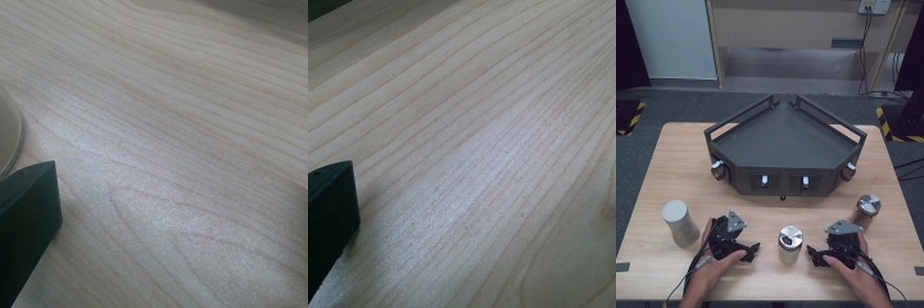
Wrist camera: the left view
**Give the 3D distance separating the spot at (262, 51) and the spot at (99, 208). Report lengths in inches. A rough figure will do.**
4 inches

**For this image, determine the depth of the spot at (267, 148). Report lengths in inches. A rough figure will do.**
4 inches

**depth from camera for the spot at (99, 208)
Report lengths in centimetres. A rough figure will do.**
9 centimetres

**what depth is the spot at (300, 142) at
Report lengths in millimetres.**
99 millimetres

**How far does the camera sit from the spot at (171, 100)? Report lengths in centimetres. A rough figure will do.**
11 centimetres

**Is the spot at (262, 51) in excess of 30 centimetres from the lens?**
no

